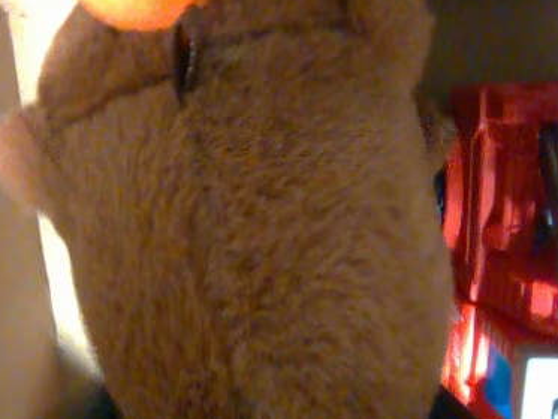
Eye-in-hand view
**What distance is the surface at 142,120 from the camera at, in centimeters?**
approx. 6.4 centimeters

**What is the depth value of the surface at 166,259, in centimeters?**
approx. 6.3 centimeters

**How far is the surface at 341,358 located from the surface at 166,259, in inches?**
approx. 1.0 inches

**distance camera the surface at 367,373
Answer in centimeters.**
approx. 6.4 centimeters

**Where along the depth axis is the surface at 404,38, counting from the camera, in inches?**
approx. 2.9 inches

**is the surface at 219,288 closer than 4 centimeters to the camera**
no

